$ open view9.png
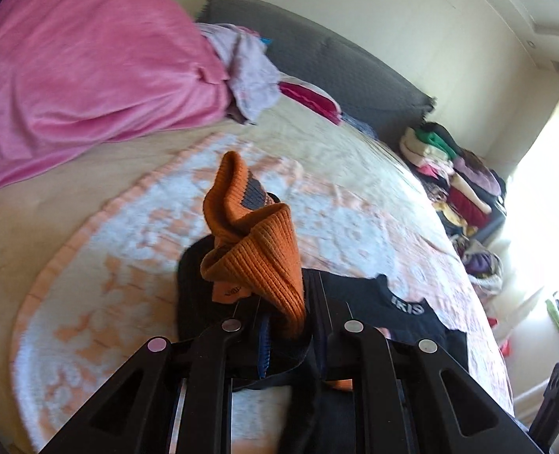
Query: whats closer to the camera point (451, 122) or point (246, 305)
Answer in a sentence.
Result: That's point (246, 305).
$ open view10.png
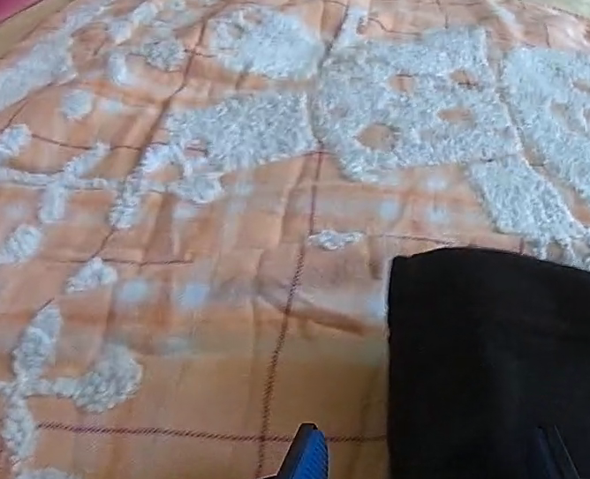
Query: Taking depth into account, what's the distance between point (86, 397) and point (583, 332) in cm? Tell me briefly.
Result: Somewhere around 14.4 cm.
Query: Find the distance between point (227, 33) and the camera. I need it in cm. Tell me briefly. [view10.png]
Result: 29.9 cm or so.
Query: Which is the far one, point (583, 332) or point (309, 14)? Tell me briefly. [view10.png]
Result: Probably point (309, 14).
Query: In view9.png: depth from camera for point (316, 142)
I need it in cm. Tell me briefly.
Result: 87.4 cm or so.
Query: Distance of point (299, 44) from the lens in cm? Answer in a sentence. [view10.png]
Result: It's 30.5 cm away.
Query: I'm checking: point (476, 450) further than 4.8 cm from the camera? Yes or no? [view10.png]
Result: yes
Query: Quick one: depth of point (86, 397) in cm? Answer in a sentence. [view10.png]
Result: That's 14.7 cm.
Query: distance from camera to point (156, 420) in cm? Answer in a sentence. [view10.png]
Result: I'd say 14.3 cm.
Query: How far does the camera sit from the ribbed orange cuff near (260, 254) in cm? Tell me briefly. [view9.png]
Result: 8.4 cm from the camera.
